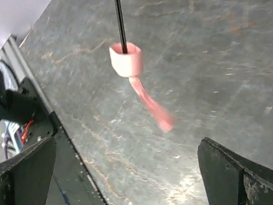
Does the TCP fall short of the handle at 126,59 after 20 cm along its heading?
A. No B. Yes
A.
